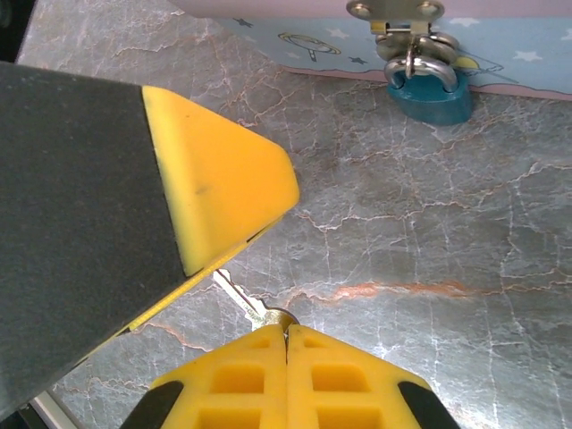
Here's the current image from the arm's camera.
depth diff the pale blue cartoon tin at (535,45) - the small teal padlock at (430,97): -30 mm.
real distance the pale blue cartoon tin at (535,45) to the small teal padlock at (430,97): 32 mm.
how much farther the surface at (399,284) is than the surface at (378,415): 81 mm.
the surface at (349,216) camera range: 153 mm.
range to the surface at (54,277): 54 mm.
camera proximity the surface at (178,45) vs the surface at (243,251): The surface at (243,251).
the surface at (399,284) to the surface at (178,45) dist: 197 mm.
